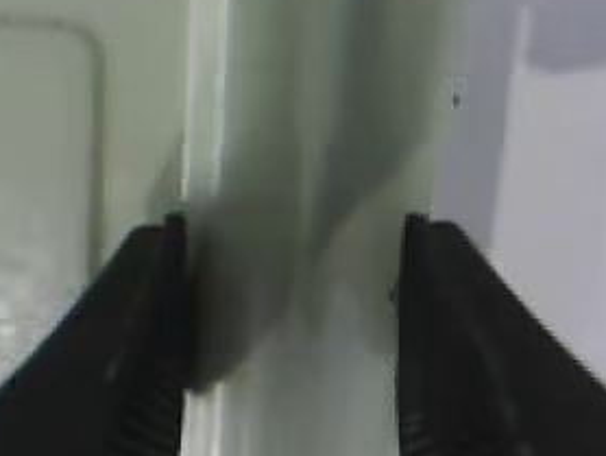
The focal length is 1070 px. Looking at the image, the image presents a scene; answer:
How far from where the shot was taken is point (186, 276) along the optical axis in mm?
110

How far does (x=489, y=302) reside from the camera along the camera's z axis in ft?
0.324

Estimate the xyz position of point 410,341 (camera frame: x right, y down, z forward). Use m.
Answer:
(0.011, 0.011, 0.111)

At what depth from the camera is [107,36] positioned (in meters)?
0.115

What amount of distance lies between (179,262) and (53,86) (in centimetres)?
2.8

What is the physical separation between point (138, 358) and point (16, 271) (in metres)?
0.044

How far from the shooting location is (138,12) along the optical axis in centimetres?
11.3

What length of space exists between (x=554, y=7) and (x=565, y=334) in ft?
0.151

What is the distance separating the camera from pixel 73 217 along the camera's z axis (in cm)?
12.4

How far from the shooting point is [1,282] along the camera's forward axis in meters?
0.131

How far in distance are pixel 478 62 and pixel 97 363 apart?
78 millimetres

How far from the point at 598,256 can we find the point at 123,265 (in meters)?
0.069

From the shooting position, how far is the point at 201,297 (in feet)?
0.387

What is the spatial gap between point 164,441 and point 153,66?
1.52 inches

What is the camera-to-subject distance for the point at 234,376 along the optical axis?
11.8 cm

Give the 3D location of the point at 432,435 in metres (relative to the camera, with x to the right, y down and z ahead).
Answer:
(0.012, 0.019, 0.104)

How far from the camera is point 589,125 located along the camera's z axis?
140mm

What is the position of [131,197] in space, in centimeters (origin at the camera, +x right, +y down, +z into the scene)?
(-1.9, -0.3, 12.0)
